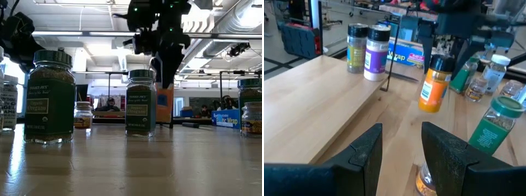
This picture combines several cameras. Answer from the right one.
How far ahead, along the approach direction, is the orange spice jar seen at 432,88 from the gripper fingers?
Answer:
roughly 225 mm
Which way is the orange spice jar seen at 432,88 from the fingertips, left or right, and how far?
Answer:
right 80 mm
